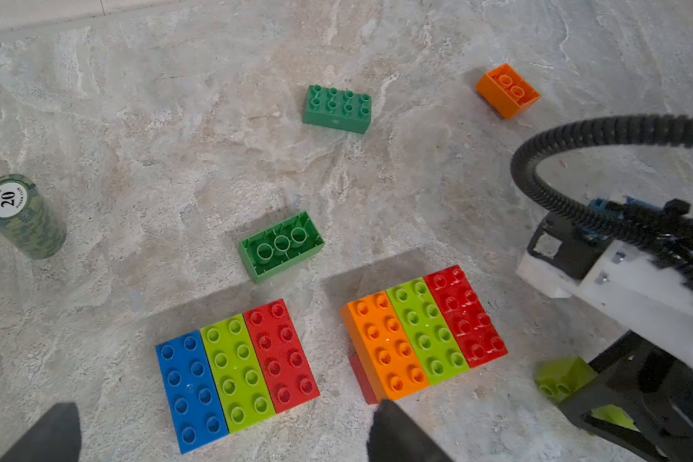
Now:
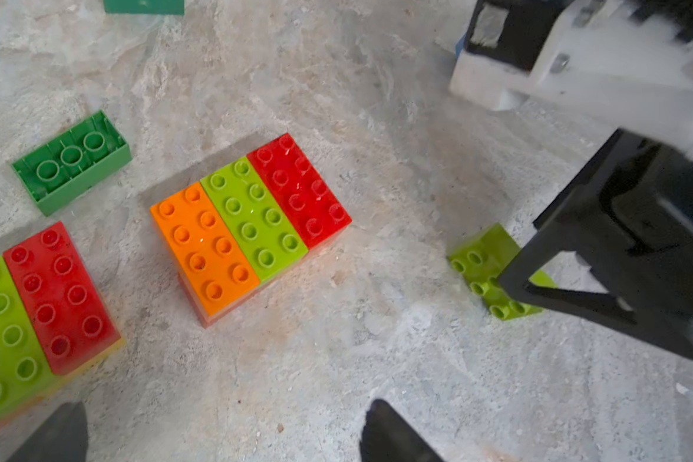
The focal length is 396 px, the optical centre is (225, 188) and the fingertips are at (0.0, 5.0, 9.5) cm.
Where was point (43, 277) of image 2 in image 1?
[272, 339]
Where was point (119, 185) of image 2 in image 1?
[306, 269]
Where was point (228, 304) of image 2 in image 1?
[404, 396]
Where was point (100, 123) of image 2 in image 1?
[304, 221]
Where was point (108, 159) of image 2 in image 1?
[308, 252]
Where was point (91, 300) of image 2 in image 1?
[305, 366]
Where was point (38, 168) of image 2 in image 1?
[257, 248]
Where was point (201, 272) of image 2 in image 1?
[387, 366]
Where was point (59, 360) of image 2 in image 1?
[283, 405]
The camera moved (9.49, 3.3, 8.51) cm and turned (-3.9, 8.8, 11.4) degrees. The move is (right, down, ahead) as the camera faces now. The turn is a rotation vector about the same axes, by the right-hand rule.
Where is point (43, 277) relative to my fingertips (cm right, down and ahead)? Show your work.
Match in image 1: (272, 339)
Lens distortion: small
Without the rotation = (272, 339) rotated by (3.9, -8.8, -11.4) degrees = (236, 302)
Disparity in x = 236 - 43 = 193 px
Pixels from centre = 236 - 225 = 11 px
Depth = (focal length * move right - pixels from centre * move ahead) / disparity = (396 * 9.49 - 11 * 8.51) / 193 = (3758.04 - 93.61) / 193 = 3664.43 / 193 = 19.0 cm
Right of the camera ~ -8.7 cm
Down from the camera ~ 4.0 cm
From the fingertips = (right, down, depth) - fingertips = (-8.7, 4.0, 19.0) - (0.0, 5.0, 9.5) = (-8.7, -1.0, 9.5) cm
Between the fingers? no
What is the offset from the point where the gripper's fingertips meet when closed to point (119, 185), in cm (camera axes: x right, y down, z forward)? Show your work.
Match in image 1: (306, 269)
Lens distortion: small
Without the rotation = (306, 269) rotated by (3.9, -8.8, -11.4) degrees = (255, 229)
Disparity in x = 255 - 119 = 136 px
Pixels from centre = 255 - 225 = 30 px
Depth = (focal length * move right - pixels from centre * move ahead) / disparity = (396 * 9.49 - 30 * 8.51) / 136 = (3758.04 - 255.3) / 136 = 3502.74 / 136 = 25.8 cm
Right of the camera = (x - centre x) * depth / focal length = (119 - 225) * 25.8 / 396 = -6.9 cm
Down from the camera = (y - centre y) * depth / focal length = (185 - 188) * 25.8 / 396 = -0.2 cm
From the fingertips = (right, down, depth) - fingertips = (-6.9, -0.2, 25.8) - (0.0, 5.0, 9.5) = (-6.9, -5.2, 16.3) cm
Between the fingers? no
